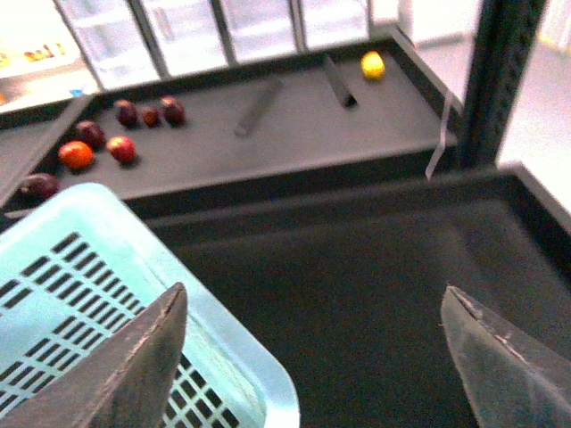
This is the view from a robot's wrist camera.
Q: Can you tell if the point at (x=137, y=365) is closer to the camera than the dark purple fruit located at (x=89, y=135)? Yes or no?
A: yes
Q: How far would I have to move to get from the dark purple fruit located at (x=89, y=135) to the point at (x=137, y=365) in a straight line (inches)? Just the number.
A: 49.8
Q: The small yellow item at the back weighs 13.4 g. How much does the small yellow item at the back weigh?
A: 13.4 g
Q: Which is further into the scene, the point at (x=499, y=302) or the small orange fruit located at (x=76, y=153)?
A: small orange fruit located at (x=76, y=153)
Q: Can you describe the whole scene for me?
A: A pale mint slotted basket sits at the lower left, in front of a dark, mostly empty surface with raised edges. Behind it, a dark tray-like area holds several small round red, orange and dark purple items on the left and a small yellow item toward the right. Translucent gripper fingers poke in at the lower left and lower right.
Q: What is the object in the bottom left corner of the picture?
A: A pale mint slotted plastic basket
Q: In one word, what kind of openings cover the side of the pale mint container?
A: Slots
